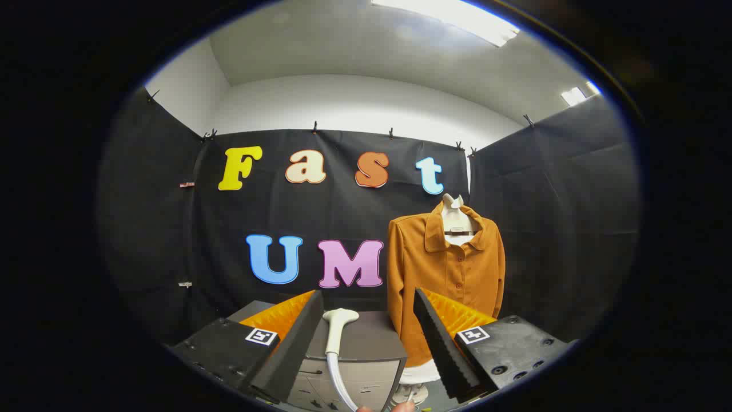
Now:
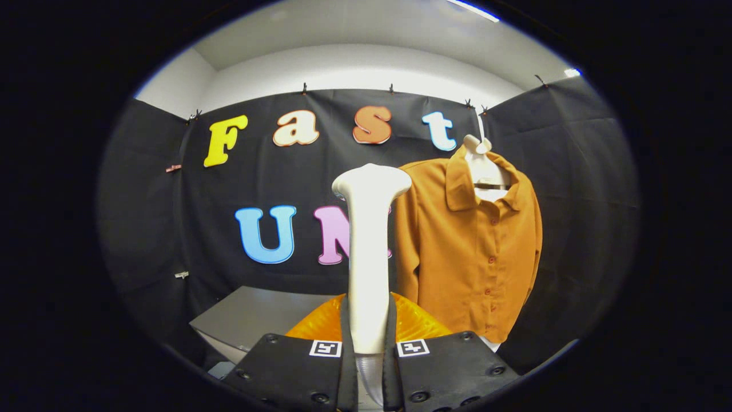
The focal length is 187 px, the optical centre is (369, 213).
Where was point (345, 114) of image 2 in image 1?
[349, 157]
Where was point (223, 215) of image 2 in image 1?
[232, 235]
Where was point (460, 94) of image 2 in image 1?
[452, 136]
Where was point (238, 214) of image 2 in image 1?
[249, 238]
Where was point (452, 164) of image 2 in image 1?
[431, 218]
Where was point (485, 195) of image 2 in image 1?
[453, 241]
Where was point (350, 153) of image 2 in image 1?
[352, 194]
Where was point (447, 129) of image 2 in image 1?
[436, 174]
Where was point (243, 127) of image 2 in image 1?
[257, 158]
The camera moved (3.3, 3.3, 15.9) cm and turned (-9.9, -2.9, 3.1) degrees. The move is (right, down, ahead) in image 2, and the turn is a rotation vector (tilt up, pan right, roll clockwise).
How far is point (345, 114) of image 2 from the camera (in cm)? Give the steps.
Match in image 1: (349, 157)
Lens distortion: too large to triangulate
Estimated depth ≈ 84.0 cm
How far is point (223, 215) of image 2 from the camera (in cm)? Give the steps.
Match in image 1: (232, 235)
Lens distortion: too large to triangulate
Estimated depth ≈ 72.9 cm
